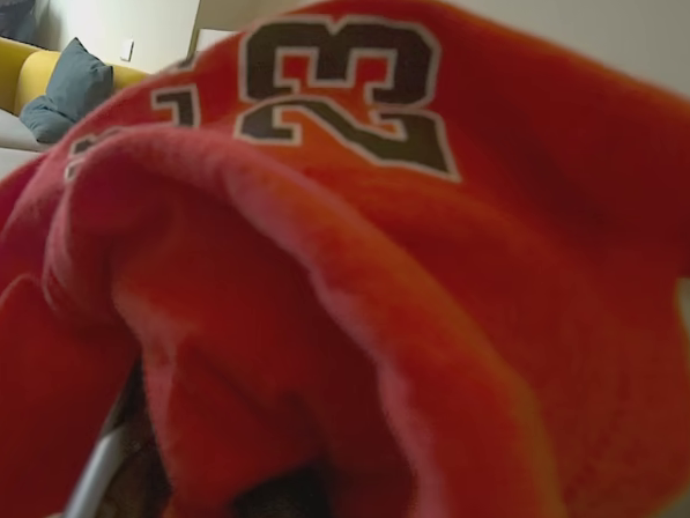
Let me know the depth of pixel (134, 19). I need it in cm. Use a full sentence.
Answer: Pixel (134, 19) appears at a camera distance of 231.1 centimeters.
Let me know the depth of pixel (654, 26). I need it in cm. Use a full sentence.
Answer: Pixel (654, 26) appears at a camera distance of 146.8 centimeters.
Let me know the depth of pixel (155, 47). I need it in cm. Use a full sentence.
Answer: Pixel (155, 47) appears at a camera distance of 220.1 centimeters.
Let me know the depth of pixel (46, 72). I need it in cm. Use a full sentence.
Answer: Pixel (46, 72) appears at a camera distance of 218.6 centimeters.
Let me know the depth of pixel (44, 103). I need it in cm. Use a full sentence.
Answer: Pixel (44, 103) appears at a camera distance of 184.7 centimeters.
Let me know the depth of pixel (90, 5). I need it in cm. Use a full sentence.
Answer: Pixel (90, 5) appears at a camera distance of 255.9 centimeters.
